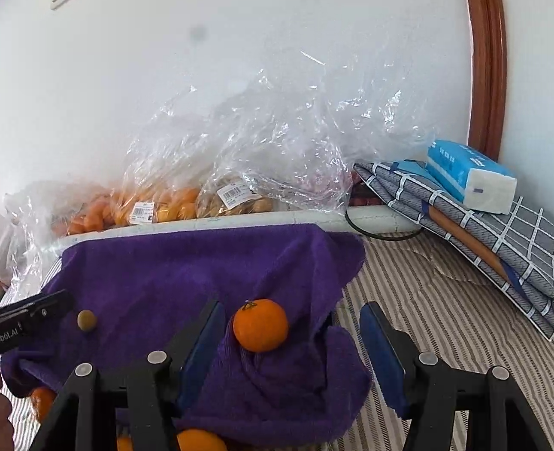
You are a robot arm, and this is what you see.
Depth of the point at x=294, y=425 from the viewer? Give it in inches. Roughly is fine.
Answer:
5 inches.
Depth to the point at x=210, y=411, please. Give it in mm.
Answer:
154 millimeters.
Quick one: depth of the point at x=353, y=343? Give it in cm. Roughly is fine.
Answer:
17 centimeters.
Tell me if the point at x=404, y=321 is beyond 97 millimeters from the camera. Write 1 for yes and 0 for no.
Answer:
1
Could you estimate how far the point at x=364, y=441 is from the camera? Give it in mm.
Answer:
127 millimeters.
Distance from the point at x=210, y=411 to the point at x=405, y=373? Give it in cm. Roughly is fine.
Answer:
16 centimeters.
